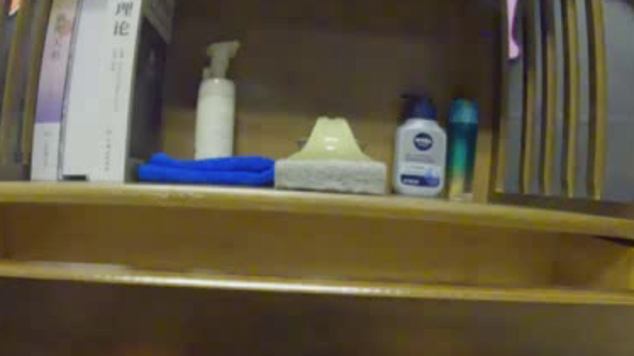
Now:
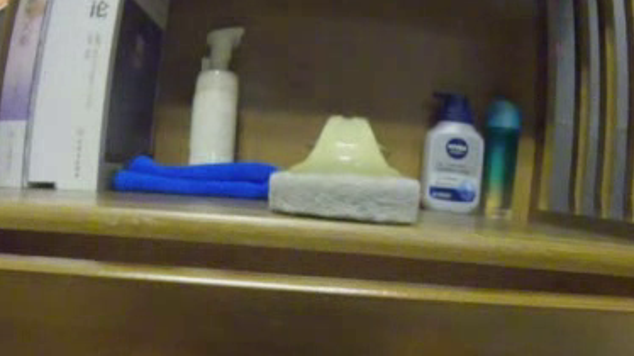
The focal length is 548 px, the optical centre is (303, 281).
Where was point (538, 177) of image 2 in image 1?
[494, 163]
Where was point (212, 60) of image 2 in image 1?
[212, 69]
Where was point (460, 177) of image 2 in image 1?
[426, 165]
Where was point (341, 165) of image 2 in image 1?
[328, 153]
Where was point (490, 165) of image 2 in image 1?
[453, 154]
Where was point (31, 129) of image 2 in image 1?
[64, 130]
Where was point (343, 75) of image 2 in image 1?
[324, 79]
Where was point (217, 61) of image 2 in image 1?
[217, 71]
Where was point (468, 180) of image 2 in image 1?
[434, 168]
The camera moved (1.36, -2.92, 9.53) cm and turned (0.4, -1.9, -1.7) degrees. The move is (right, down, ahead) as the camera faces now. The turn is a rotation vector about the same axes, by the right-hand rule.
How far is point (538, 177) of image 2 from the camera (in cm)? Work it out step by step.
In image 1: (494, 163)
Lens distortion: too large to triangulate
Depth by eye ~ 55.0 cm
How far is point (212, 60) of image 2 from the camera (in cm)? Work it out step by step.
In image 1: (212, 69)
Lens distortion: too large to triangulate
Depth by eye ~ 51.9 cm
